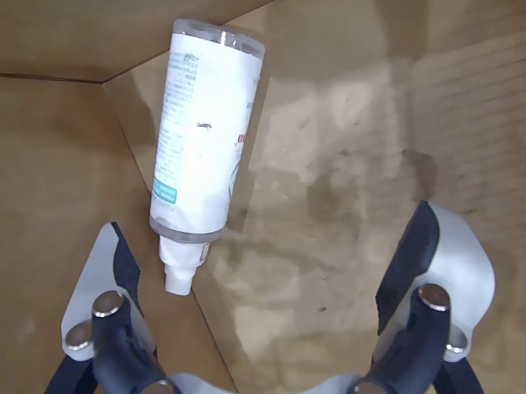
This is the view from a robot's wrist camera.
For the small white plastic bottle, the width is 4 centimeters.
